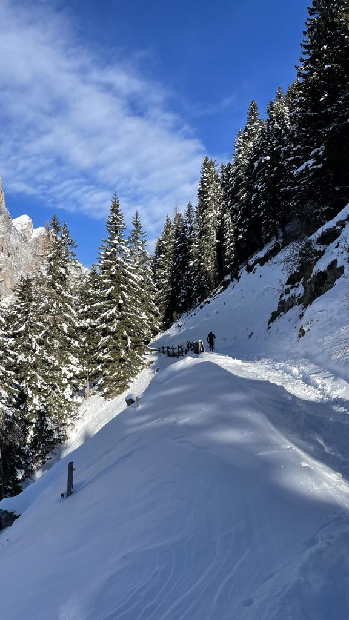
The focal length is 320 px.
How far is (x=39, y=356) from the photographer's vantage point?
74.3ft

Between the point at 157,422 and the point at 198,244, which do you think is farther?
the point at 198,244

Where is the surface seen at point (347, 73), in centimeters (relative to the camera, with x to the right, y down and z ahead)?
(975, -1334, 1794)

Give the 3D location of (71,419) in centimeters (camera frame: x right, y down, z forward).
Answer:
(-775, 821, 2389)

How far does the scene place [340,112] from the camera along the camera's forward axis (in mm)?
19266

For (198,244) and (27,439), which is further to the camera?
(198,244)

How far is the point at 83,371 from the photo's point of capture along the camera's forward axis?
2797 centimetres

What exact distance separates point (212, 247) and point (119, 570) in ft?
138

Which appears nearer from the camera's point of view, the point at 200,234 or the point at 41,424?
the point at 41,424

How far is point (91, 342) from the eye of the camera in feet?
97.7

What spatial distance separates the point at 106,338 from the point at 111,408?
5.01 metres

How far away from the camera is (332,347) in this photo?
42.1 ft

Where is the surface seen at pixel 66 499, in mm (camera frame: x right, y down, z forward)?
(-2385, 4199, 7059)

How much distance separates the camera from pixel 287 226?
36.8 metres

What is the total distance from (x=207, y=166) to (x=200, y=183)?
2.66m

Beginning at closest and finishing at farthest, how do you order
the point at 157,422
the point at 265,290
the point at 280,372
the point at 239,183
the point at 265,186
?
the point at 157,422 < the point at 280,372 < the point at 265,290 < the point at 265,186 < the point at 239,183

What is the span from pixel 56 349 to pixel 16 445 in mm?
6978

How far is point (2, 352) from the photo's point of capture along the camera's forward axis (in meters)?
20.2

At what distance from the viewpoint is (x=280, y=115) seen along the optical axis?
3600 centimetres

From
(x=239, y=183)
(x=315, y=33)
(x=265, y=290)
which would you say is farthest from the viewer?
(x=239, y=183)

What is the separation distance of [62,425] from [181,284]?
3274cm

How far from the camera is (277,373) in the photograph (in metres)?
13.7

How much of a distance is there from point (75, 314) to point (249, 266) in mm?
19972
